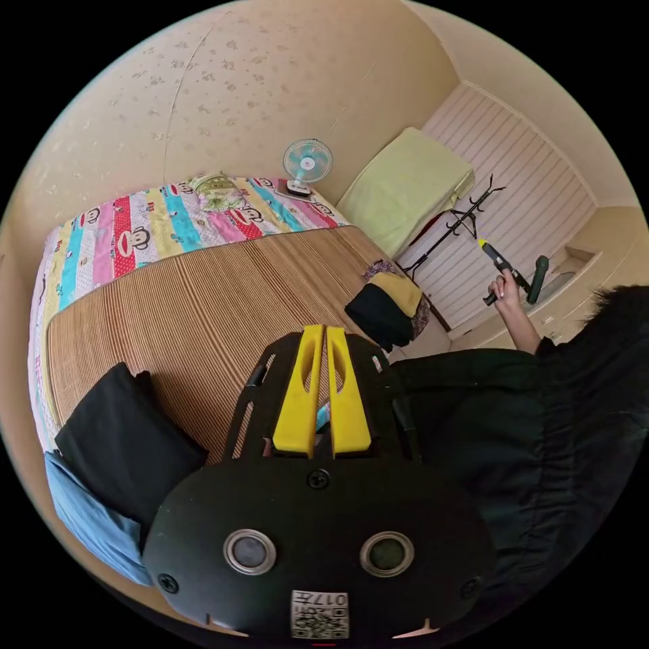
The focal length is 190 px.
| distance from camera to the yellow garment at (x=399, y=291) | 1.185 metres |
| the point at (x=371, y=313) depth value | 1.002 metres |
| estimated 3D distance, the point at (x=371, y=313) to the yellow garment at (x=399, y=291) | 0.341 metres |
